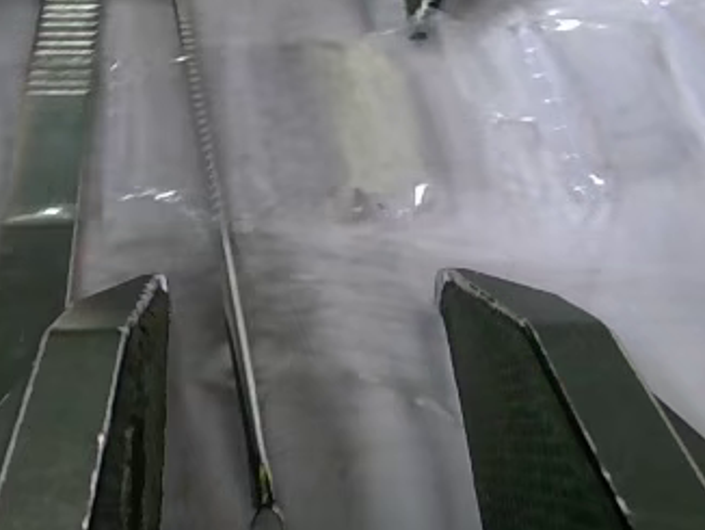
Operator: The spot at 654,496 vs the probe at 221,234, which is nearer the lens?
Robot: spot at 654,496
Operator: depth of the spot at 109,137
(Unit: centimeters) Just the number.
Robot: 11.7
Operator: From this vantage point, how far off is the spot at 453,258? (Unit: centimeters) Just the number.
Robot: 11.4
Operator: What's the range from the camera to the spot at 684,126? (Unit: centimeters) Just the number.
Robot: 12.8
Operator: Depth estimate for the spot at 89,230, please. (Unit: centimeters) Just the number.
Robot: 10.9
